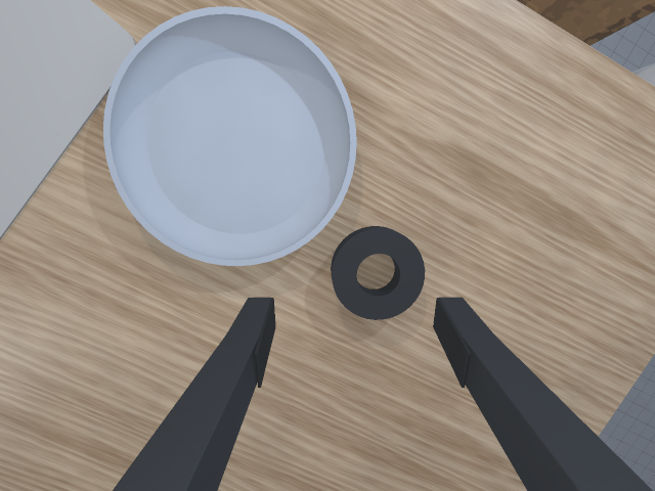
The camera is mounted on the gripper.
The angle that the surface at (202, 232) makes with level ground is 26 deg.
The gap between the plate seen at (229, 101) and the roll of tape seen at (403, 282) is 19mm.
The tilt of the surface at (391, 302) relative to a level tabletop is 0 deg.
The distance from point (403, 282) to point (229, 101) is 180mm.
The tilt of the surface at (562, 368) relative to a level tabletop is 0 deg.
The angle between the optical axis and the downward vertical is 9 deg.
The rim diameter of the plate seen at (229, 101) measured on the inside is 161mm.
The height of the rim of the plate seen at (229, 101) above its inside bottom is 16mm.
